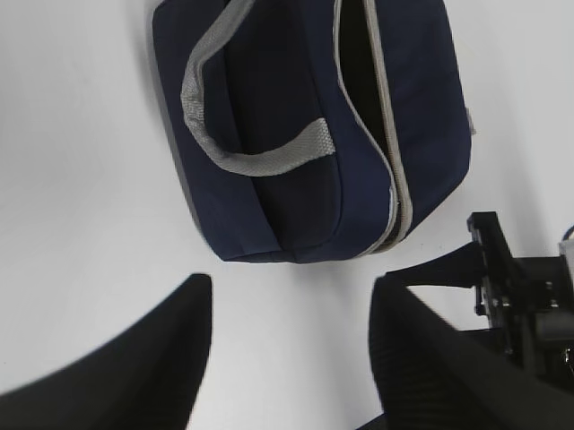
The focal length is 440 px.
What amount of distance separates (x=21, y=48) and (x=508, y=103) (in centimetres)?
60.1

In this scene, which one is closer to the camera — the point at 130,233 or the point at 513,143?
the point at 130,233

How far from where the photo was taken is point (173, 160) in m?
0.431

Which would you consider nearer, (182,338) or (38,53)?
(182,338)

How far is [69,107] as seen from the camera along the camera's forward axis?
0.401 m

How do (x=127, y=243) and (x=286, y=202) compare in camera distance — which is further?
(x=127, y=243)

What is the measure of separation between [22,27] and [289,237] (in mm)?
314

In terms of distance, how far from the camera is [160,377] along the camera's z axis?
75 mm

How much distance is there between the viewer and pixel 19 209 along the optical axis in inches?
14.81

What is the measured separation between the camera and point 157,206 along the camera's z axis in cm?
42.1

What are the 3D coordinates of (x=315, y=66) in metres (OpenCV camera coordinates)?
(0.015, -0.071, 0.235)

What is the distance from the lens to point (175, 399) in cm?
8.6

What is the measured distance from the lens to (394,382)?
0.329 ft

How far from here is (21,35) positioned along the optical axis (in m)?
0.393

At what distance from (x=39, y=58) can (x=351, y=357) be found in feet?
1.404

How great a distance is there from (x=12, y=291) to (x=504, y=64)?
663mm

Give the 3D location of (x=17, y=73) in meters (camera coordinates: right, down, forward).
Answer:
(-0.235, -0.110, 0.388)

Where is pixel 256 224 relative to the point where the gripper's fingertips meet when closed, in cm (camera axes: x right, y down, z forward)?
(-2.4, -1.4, 19.9)

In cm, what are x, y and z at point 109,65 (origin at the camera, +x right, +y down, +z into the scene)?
(-16.7, -12.7, 41.9)

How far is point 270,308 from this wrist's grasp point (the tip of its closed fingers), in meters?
0.347

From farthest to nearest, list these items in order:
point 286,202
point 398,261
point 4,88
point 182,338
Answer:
point 398,261, point 4,88, point 286,202, point 182,338

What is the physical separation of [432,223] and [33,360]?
1.467 ft

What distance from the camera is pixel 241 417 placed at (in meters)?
0.432

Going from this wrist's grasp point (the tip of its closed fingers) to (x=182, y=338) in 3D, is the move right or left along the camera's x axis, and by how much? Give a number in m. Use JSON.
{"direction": "left", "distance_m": 0.023}

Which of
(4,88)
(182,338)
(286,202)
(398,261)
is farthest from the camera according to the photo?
(398,261)

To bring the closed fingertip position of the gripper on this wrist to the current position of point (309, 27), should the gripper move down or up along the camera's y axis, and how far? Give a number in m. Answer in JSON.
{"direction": "up", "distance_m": 0.124}

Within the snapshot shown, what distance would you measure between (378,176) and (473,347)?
0.170m
